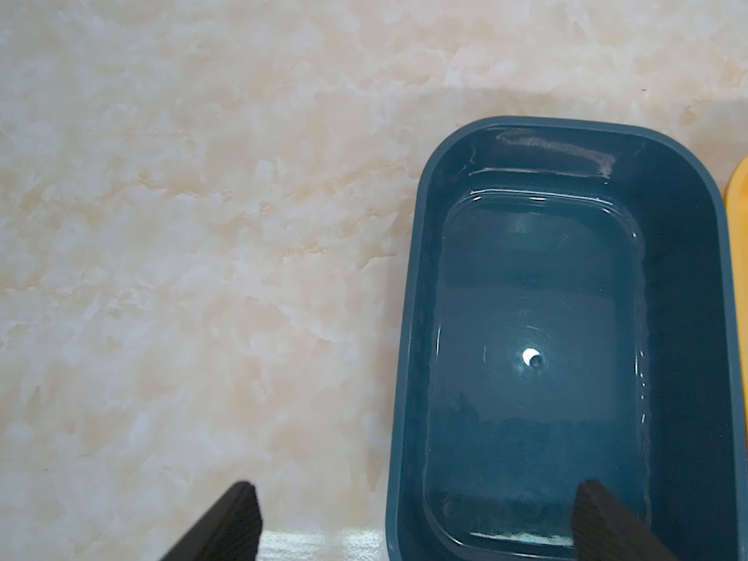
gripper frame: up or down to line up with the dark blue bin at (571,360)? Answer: Down
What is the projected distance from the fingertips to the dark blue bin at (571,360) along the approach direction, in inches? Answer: Roughly 6.1 inches
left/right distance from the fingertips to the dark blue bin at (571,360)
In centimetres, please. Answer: Right 9.6 centimetres
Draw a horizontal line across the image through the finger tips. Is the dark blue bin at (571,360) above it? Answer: Yes
